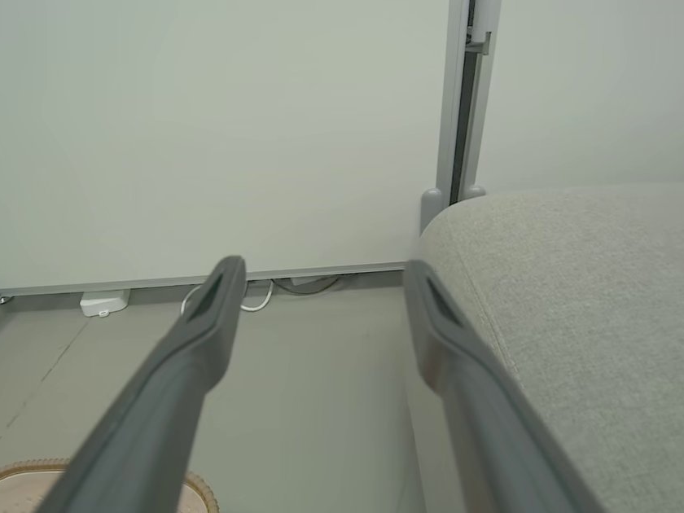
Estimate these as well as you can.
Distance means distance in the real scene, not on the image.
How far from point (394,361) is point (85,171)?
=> 651 mm
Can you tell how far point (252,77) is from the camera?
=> 622 mm
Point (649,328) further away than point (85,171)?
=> Nope
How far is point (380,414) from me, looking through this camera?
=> 625 mm
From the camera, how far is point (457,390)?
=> 73 mm
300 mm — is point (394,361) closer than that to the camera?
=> Nope
